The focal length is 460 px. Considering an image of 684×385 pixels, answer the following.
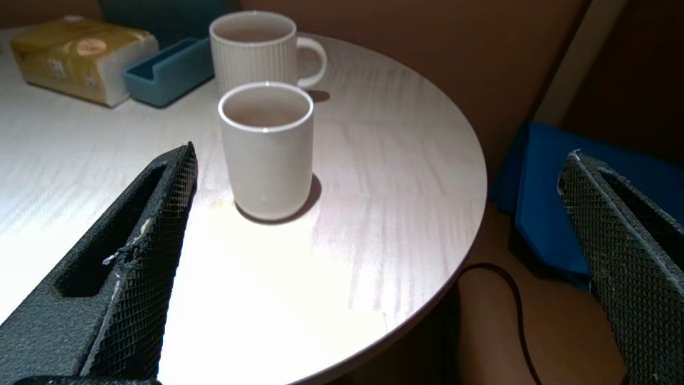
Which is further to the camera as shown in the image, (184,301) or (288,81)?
(288,81)

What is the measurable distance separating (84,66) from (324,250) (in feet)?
1.127

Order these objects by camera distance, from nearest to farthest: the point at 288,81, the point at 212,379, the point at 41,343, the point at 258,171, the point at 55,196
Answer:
the point at 41,343 → the point at 212,379 → the point at 258,171 → the point at 55,196 → the point at 288,81

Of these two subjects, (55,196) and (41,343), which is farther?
(55,196)

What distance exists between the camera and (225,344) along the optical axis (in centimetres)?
31.2

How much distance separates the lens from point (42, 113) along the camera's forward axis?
19.90 inches

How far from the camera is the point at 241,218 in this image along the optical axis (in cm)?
40.1

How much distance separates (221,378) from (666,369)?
10.53 inches

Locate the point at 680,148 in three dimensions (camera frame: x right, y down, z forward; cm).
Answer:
(58.1, -7.6, 76.1)

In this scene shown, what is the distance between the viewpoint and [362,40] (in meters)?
0.731

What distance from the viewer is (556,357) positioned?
63.7 centimetres

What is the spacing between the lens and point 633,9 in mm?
643

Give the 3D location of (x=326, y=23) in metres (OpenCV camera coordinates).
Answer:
(-0.024, -0.267, 0.712)

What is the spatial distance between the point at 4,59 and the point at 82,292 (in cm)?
67.3

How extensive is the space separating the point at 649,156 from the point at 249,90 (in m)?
0.718

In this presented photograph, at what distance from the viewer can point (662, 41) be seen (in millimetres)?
654

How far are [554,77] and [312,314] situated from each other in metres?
0.632

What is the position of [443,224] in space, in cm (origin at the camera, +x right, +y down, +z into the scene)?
(8.9, 2.8, 39.6)

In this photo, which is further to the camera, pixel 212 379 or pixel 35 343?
pixel 212 379

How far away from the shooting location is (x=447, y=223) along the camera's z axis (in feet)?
1.305

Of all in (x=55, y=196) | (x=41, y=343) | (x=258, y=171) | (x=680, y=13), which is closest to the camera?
(x=41, y=343)

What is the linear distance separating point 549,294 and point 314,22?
0.565 metres

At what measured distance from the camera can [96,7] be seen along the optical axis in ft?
2.279
